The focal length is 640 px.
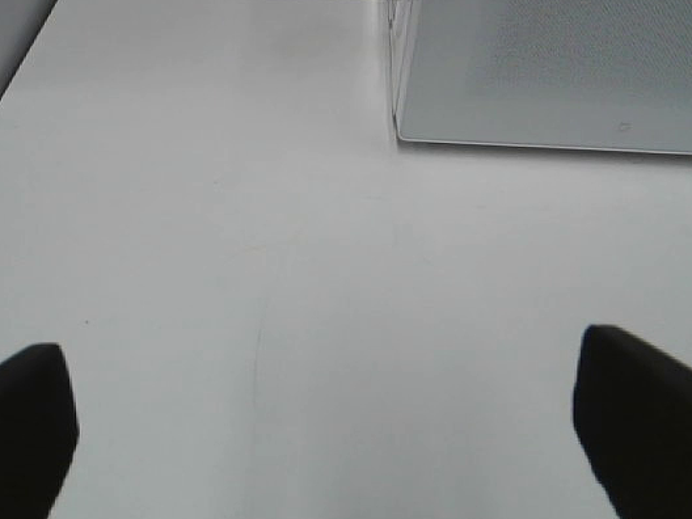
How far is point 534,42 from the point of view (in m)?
0.468

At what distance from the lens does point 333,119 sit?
22.67 inches

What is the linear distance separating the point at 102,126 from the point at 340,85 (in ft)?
0.713

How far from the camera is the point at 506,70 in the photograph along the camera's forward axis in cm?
48.6

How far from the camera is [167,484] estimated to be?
36.5cm

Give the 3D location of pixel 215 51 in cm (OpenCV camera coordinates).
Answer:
(-12.9, -20.5, 63.4)

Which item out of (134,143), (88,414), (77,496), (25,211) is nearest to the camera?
(77,496)

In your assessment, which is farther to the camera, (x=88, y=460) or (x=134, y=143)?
(x=134, y=143)

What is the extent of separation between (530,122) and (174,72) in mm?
329

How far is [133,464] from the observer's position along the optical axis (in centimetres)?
37.0

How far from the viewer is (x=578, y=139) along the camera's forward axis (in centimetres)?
53.6

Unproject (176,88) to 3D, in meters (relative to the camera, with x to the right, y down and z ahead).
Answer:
(-0.157, -0.158, 0.594)

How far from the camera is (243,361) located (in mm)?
416

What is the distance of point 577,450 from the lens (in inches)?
15.45

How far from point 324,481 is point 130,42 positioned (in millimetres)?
477

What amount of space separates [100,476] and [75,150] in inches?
11.26

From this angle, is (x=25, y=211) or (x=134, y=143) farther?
(x=134, y=143)

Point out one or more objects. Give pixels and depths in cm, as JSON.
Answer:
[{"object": "table", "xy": [239, 291], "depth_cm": 45.1}, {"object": "white upright panel", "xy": [1, 16], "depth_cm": 58.6}]
